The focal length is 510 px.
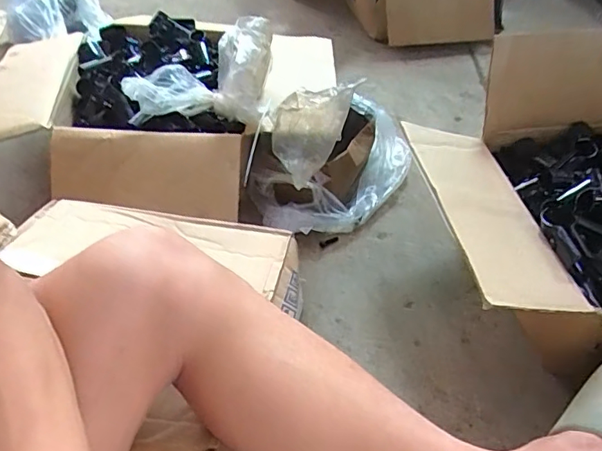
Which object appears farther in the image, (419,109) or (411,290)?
(419,109)

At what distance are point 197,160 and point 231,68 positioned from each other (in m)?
0.14

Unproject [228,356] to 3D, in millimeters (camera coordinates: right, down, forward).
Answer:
(-58, 105, 412)

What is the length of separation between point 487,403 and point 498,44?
43.8cm

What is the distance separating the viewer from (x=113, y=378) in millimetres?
395

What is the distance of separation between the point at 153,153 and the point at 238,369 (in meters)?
0.42

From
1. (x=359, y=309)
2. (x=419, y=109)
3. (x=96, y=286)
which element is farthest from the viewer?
(x=419, y=109)

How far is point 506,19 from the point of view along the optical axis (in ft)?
4.25

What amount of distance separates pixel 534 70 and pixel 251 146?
41.1 cm

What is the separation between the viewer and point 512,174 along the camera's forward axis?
729 mm

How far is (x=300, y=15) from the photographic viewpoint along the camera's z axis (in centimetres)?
152.0

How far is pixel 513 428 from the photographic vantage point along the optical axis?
575mm

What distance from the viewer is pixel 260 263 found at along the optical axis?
0.57 meters

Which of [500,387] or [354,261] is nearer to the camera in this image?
[500,387]

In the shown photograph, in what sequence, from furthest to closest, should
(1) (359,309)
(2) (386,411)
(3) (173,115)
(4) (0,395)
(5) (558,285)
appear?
(3) (173,115), (1) (359,309), (5) (558,285), (2) (386,411), (4) (0,395)

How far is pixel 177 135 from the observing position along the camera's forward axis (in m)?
0.74

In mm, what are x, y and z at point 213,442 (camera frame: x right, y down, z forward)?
(-74, 184, 435)

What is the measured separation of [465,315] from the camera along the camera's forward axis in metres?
0.67

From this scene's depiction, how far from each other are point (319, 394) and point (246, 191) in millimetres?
436

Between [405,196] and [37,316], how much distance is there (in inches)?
24.19

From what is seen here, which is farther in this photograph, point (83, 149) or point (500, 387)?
point (83, 149)

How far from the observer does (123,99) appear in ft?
2.64

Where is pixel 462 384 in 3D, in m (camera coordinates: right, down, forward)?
(0.197, 0.194, 0.621)
